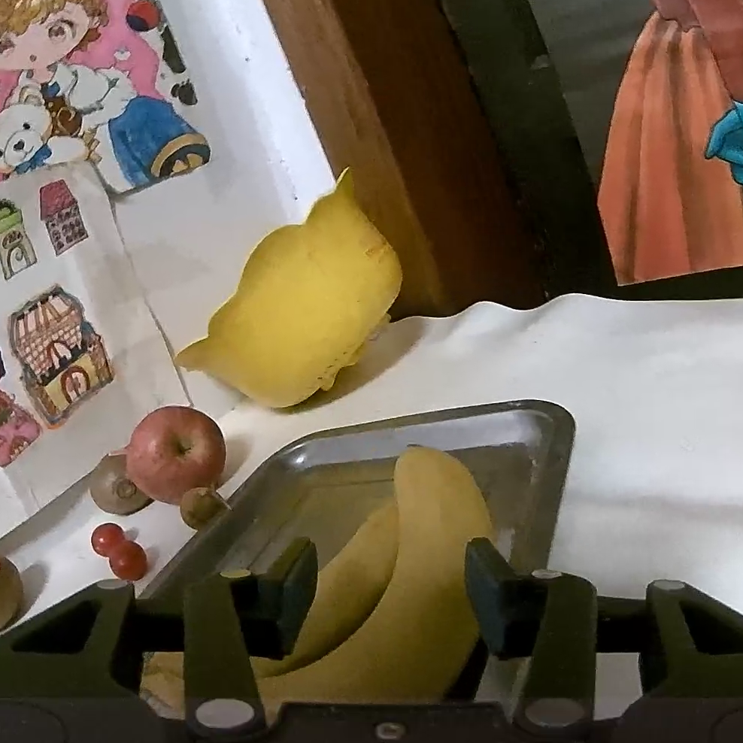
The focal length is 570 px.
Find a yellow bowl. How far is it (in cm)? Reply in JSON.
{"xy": [319, 283], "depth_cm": 38.8}
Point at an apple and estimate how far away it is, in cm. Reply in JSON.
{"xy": [177, 445], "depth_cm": 36.8}
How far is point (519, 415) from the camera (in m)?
0.301
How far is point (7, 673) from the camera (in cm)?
5.4
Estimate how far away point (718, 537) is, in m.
0.183
